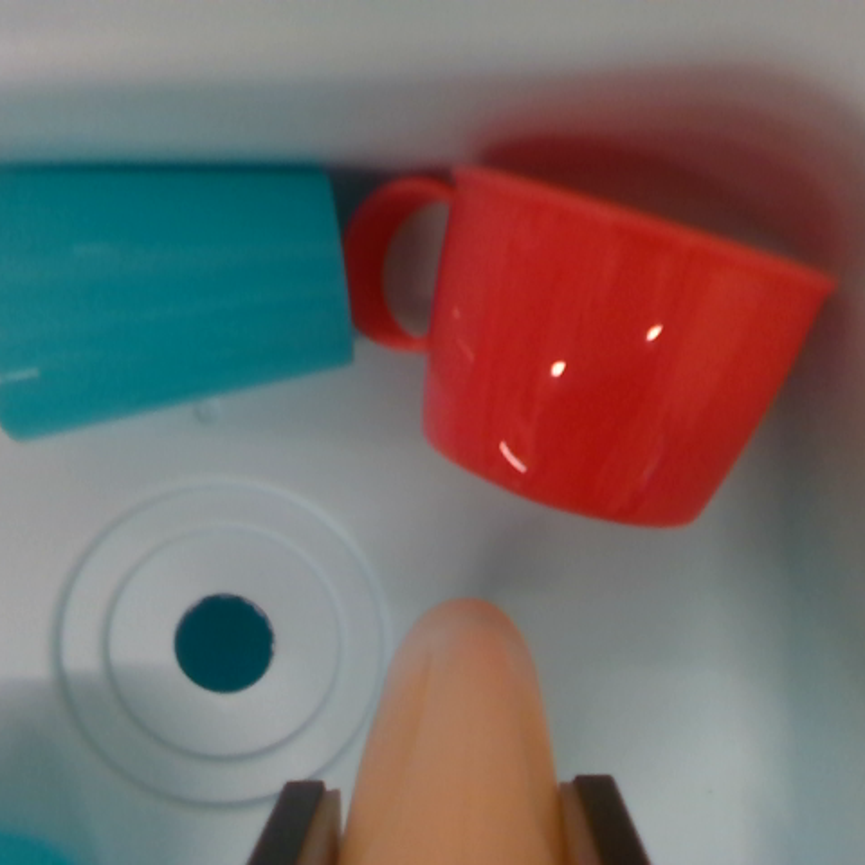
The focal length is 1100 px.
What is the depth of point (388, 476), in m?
0.198
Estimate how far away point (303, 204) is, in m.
0.166
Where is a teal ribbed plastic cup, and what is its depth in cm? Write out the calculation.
Pixel: (123, 289)
Endpoints: (129, 169), (175, 402)
Size in the image = √((175 - 129)² + (402 - 169)²) = 237 px
True size ≈ 3.5 cm
Distance from the camera = focal length × true size / size in the image = 1100 × 3.5 / 237 = 16.2 cm
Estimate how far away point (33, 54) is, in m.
0.132
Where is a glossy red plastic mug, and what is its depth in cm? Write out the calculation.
Pixel: (611, 346)
Endpoints: (515, 490), (607, 203)
Size in the image = √((607 - 515)² + (490 - 203)²) = 301 px
True size ≈ 4.3 cm
Distance from the camera = focal length × true size / size in the image = 1100 × 4.3 / 301 = 15.7 cm
